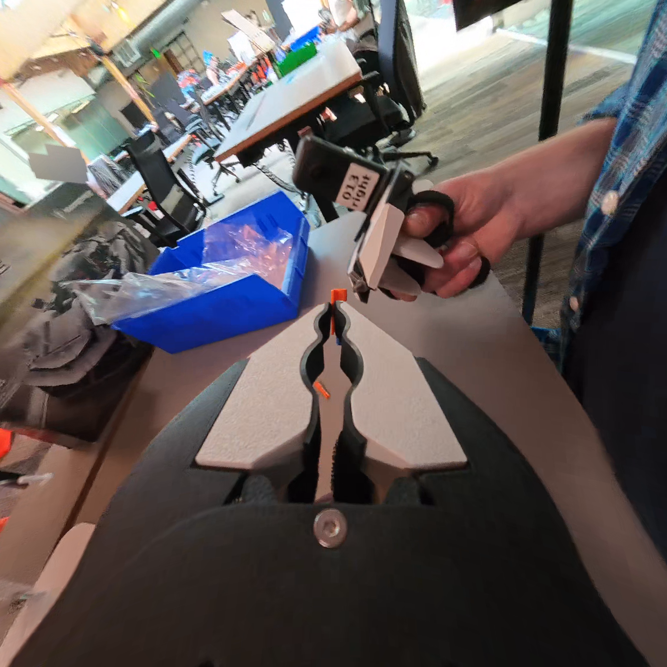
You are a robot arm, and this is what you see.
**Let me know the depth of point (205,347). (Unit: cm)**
47 cm

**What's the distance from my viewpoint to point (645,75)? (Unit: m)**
0.15 m

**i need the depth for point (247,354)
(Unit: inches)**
16 in

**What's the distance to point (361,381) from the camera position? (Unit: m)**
0.09 m

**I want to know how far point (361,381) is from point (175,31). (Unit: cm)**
729 cm

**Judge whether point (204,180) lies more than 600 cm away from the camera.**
nope

